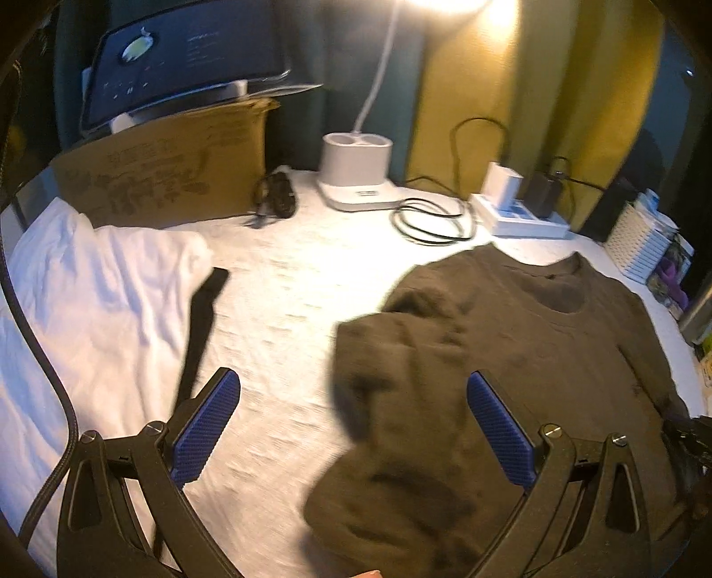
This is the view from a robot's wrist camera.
| distance from camera to the spot at pixel (x=358, y=399) | 14.7 centimeters |
| the spot at pixel (x=297, y=467) camera depth | 13.0 centimeters |
| more distant: the spot at pixel (x=550, y=347) or the spot at pixel (x=301, y=399) | the spot at pixel (x=550, y=347) |
| the spot at pixel (x=212, y=350)/the spot at pixel (x=409, y=120) farther from lens | the spot at pixel (x=409, y=120) |
